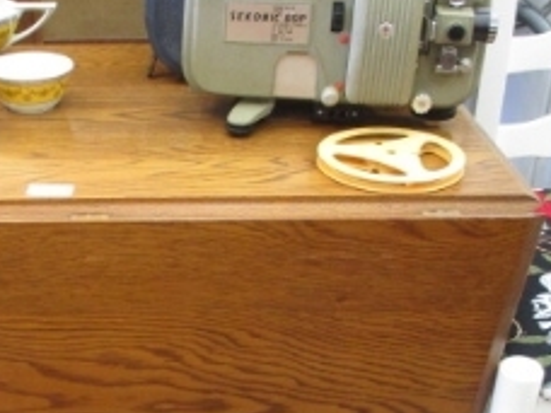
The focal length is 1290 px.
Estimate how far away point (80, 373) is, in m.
1.224
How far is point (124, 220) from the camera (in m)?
1.134
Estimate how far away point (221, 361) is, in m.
1.213
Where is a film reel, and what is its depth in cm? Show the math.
Location: (390, 160)
Opposite edges: (317, 155), (462, 165)
Size in pixels = sqrt((462 - 317)**2 + (165 - 155)**2) = 145 px
Actual size ~ 13.5 cm
Depth = focal length * actual size / size in pixels = 1290 * 13.5 / 145 = 120.1 cm
